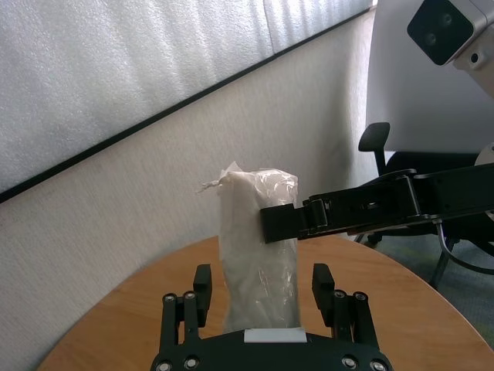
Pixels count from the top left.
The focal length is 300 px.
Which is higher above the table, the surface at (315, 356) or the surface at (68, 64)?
surface at (68, 64)
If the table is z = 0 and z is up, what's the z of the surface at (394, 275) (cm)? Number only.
0.0
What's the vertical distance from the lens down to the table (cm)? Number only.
37.0
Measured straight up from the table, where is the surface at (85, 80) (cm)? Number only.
33.2
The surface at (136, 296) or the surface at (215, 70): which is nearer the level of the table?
surface at (136, 296)
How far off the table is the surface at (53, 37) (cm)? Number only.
39.4
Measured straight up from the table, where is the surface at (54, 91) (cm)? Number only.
33.3
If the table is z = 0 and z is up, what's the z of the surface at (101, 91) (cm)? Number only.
30.9
